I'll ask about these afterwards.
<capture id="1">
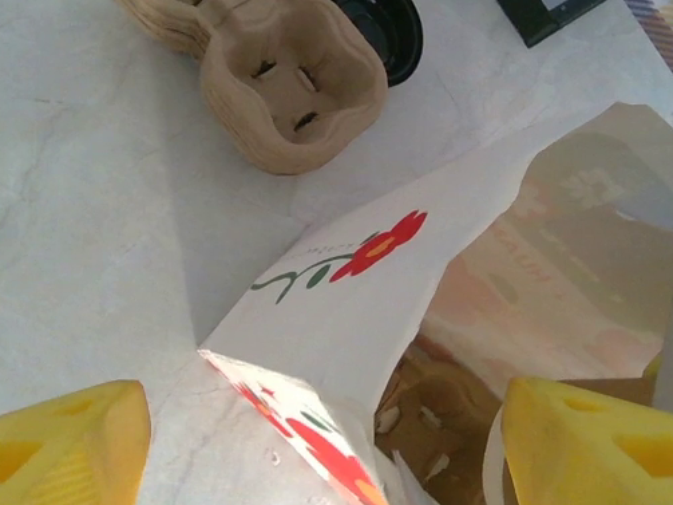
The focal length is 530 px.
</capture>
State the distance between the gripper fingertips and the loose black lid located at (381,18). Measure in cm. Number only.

38.6

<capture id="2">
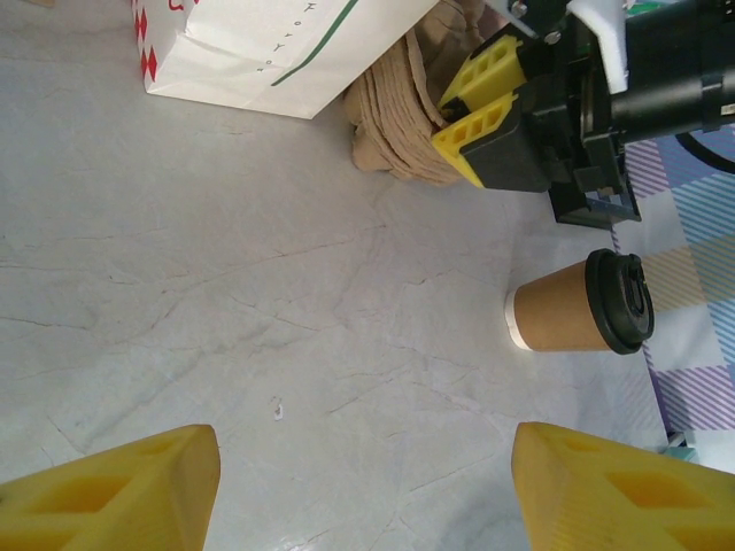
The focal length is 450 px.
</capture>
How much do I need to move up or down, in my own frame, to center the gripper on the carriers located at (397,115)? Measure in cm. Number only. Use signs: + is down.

-4.1

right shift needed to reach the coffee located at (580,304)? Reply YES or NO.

YES

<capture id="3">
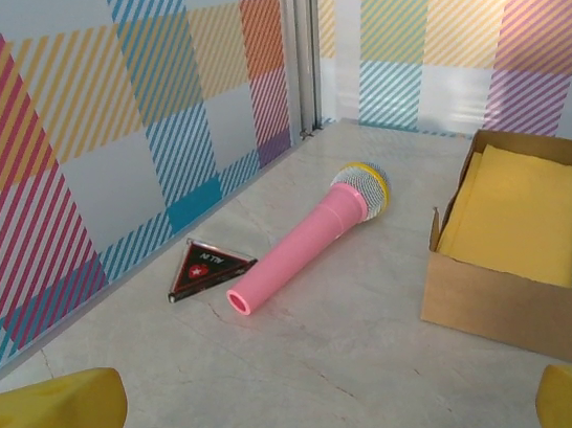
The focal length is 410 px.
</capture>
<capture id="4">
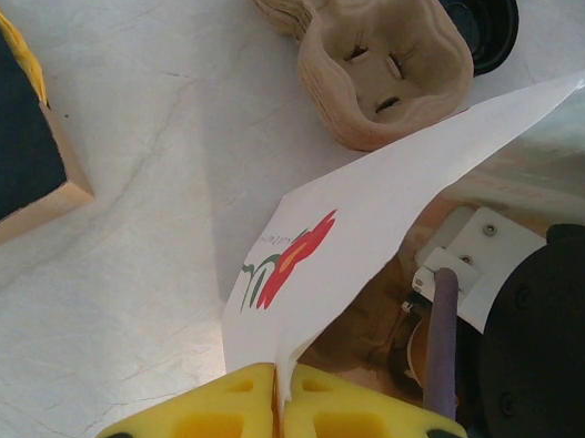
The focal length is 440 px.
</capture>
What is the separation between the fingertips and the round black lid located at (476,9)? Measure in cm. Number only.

38.7

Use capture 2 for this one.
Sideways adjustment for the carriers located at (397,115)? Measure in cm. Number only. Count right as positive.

+2.1

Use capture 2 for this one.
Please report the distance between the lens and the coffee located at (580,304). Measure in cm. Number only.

35.7

